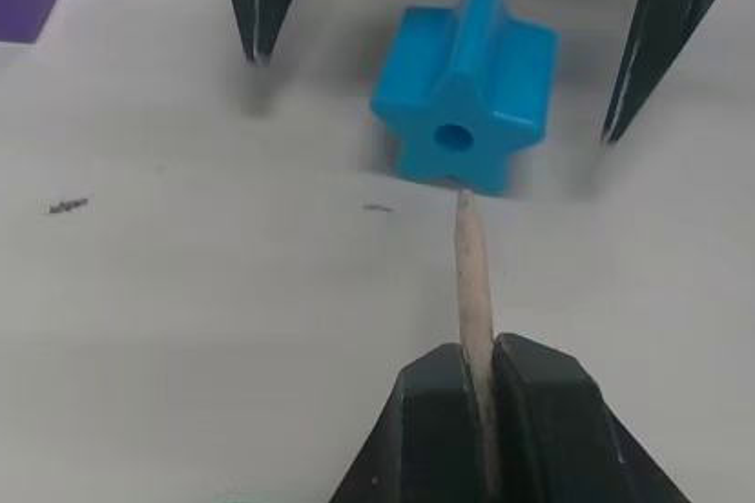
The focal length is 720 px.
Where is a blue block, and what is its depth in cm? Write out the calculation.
Location: (462, 92)
Opposite edges: (386, 65), (549, 95)
Size in pixels = √((549 - 386)² + (95 - 65)²) = 166 px
Physical size ≈ 3.2 cm
Depth = focal length · physical size / size in pixels = 720 · 3.2 / 166 = 13.9 cm
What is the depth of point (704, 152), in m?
0.159
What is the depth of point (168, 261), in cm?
13.8
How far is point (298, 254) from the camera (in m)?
0.140
